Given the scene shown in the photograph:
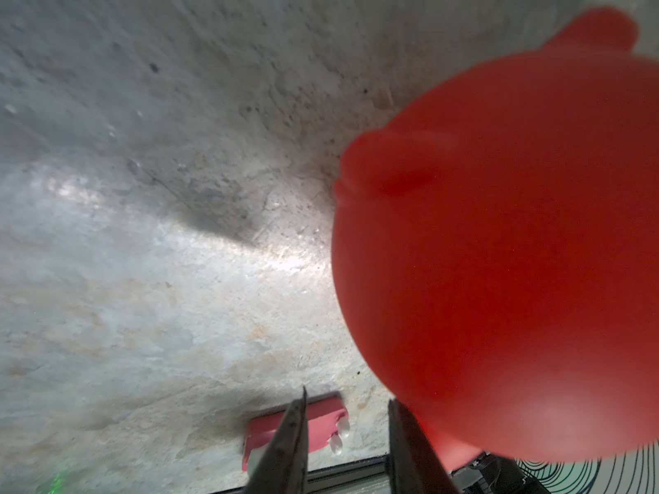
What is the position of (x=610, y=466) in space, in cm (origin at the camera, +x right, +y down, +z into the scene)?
(62.4, 45.4, 56.3)

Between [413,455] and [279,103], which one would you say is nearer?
[413,455]

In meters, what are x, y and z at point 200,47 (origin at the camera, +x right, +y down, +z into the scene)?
(-0.035, -0.051, 0.078)

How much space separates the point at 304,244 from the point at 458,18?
97 mm

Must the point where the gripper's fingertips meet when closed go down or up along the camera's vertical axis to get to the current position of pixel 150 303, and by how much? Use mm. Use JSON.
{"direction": "up", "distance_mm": 31}

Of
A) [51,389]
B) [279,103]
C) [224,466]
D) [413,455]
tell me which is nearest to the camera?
[413,455]

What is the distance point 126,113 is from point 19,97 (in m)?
0.021

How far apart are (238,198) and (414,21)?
0.270 feet

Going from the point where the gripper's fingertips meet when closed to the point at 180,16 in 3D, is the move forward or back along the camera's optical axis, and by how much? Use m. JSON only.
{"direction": "back", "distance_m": 0.020}

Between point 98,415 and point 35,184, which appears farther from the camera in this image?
point 98,415

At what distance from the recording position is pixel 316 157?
0.343 ft

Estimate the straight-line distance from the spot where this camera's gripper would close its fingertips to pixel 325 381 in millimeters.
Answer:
101

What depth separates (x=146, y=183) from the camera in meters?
0.091

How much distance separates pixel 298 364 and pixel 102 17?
0.157 metres

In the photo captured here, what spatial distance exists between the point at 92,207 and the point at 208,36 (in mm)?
59

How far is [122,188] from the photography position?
0.090 meters

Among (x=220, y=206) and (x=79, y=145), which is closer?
(x=79, y=145)

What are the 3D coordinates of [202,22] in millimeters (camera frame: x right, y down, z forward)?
(-33, -55, 76)

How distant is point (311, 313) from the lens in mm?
148

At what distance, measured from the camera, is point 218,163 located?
9.5 cm

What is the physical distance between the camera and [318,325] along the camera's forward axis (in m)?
0.155

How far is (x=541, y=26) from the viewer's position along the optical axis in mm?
107

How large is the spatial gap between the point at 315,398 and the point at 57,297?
5.98 inches

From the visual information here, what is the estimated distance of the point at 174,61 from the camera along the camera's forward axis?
78 mm

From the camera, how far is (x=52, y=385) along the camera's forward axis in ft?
0.386

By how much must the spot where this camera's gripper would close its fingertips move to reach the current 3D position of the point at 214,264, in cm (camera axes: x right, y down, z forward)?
(-5.1, -4.5, 1.9)

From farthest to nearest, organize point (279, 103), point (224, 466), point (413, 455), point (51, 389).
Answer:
point (224, 466)
point (51, 389)
point (279, 103)
point (413, 455)
